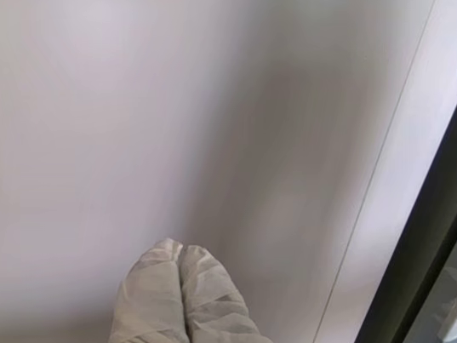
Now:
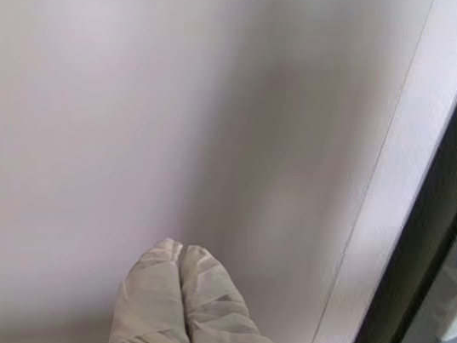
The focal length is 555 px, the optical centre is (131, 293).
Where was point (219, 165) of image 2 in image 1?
[220, 166]
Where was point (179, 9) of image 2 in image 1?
[181, 9]
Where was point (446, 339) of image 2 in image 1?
[447, 339]
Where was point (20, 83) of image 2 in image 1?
[21, 84]
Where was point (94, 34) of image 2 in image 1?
[95, 34]
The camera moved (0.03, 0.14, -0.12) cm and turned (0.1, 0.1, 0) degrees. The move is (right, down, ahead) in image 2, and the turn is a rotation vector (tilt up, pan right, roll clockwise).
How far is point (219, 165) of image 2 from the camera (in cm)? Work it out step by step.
Match in image 1: (220, 166)
Lens distortion: small
Corrected for the turn = (220, 166) rotated by (-0.1, -0.1, 0) degrees = (219, 167)
Shift in y = 167 − 165 = 2 px, too small to triangulate
Estimated depth ≈ 48.1 cm
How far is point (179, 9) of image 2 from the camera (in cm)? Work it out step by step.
Match in image 1: (181, 9)
Lens distortion: small
Corrected for the turn = (181, 9) rotated by (-0.1, -0.1, 0) degrees = (180, 10)
Shift in x = 180 − 179 = 1 px, too small to triangulate
Estimated depth ≈ 37.9 cm
